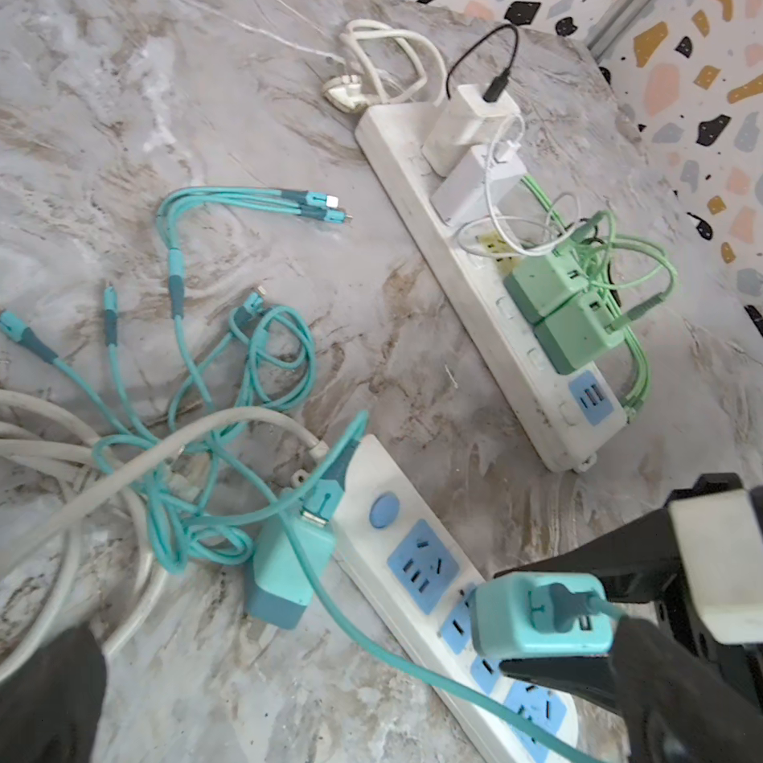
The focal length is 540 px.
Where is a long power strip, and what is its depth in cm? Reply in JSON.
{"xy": [572, 414], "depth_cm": 38.6}
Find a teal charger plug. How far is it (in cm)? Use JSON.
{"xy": [539, 615], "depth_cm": 19.3}
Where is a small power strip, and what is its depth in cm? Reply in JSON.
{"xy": [399, 555], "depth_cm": 28.3}
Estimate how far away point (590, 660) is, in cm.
20.8
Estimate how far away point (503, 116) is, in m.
0.406
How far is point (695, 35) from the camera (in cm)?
71.3
